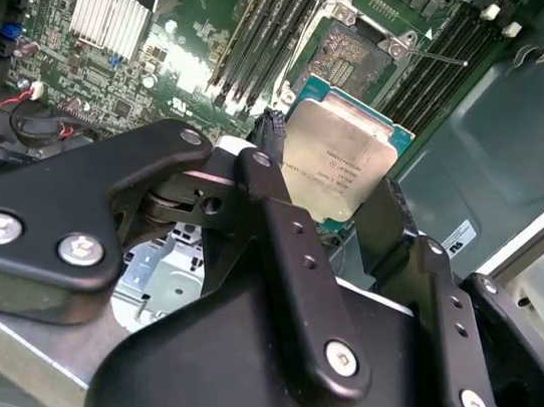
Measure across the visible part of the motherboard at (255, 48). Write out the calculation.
True size ≈ 35.4 cm
Edges: (16, 48), (505, 48)
Size in pixels = 505 - 16 = 489 px
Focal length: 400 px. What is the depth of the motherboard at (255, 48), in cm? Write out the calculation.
Depth = focal length * true size / size in pixels = 400 * 35.4 / 489 = 29.0 cm
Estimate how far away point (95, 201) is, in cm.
7.4
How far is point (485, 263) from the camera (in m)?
0.199
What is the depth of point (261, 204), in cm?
9.3
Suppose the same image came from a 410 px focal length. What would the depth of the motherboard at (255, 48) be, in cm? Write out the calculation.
Depth = focal length * true size / size in pixels = 410 * 35.4 / 489 = 29.7 cm
